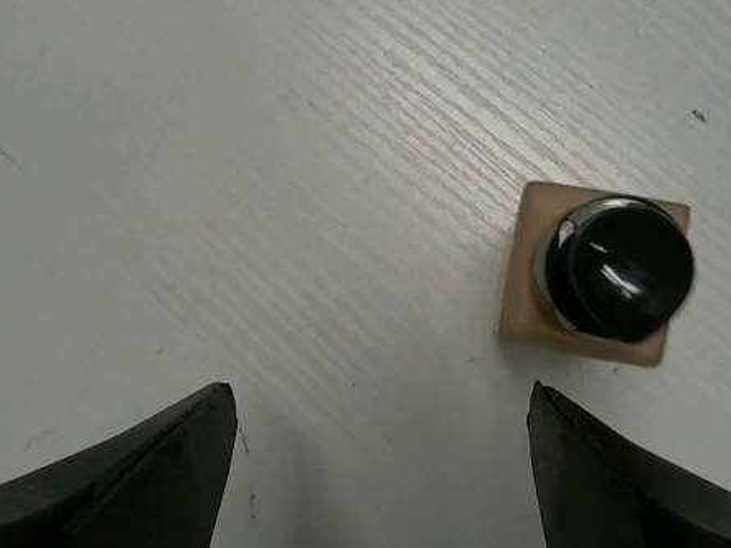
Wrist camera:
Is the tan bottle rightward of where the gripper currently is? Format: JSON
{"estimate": true}
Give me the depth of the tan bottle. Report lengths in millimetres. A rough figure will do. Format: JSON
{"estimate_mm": 93}
